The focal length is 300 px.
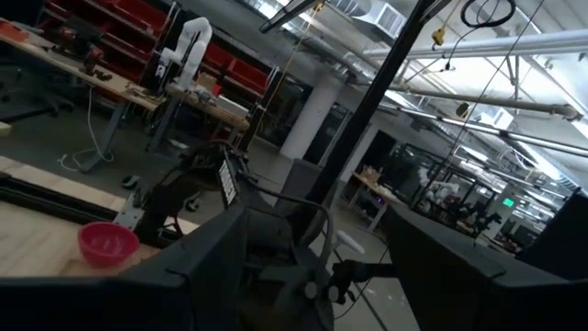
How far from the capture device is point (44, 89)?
3346mm

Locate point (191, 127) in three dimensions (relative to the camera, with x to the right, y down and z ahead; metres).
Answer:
(-1.217, -0.480, 3.472)

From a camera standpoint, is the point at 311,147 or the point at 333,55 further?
the point at 311,147

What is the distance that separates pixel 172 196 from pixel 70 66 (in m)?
2.332

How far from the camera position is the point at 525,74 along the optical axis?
124.93 inches

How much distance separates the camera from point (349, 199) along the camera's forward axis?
5345 millimetres

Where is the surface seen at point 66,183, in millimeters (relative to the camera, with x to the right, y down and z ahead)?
(-615, 40, 791)

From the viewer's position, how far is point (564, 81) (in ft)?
9.613

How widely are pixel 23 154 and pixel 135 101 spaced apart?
3.154 feet

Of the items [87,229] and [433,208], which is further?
[433,208]

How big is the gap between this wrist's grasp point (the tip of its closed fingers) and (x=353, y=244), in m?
1.940

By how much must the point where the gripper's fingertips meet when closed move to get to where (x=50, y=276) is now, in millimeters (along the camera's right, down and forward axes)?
(-458, 177, 428)

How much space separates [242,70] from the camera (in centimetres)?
447.1

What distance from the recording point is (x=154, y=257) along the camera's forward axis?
2.56 inches

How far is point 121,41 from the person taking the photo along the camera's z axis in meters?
3.740

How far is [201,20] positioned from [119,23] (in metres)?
2.093

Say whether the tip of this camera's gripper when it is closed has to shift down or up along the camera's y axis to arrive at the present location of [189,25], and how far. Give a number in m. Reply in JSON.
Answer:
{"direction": "up", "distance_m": 1.171}

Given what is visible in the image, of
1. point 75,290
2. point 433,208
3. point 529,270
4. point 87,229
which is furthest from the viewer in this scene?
point 433,208

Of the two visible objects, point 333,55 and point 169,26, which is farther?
point 333,55

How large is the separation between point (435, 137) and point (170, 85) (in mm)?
4302

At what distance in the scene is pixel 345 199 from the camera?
212.04 inches

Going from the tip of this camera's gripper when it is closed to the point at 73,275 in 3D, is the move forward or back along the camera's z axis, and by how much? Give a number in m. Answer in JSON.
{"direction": "forward", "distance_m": 0.453}

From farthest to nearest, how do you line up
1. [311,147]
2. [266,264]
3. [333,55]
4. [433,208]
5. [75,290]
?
[311,147] → [333,55] → [433,208] → [266,264] → [75,290]

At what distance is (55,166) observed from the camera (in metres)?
2.428

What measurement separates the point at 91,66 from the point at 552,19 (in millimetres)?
3934

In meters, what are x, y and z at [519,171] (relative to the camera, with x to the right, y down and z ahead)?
(3.491, 0.047, 4.600)

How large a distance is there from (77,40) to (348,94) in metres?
4.150
